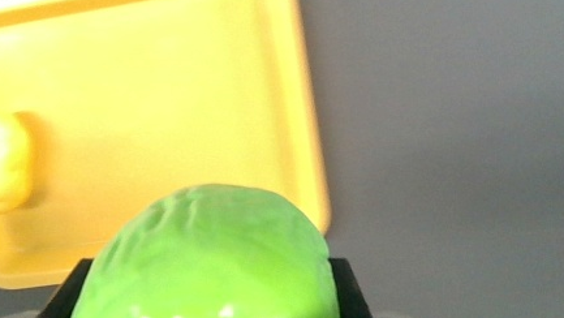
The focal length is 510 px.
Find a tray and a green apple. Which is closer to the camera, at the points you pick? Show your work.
Tray: pixel (130, 94), depth ≈ 45.5 cm
Green apple: pixel (201, 306), depth ≈ 10.5 cm
Comparison: 10.5 < 45.5
Closer to the camera: green apple
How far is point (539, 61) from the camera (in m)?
0.43
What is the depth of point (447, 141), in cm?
44.8
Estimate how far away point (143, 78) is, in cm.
45.2
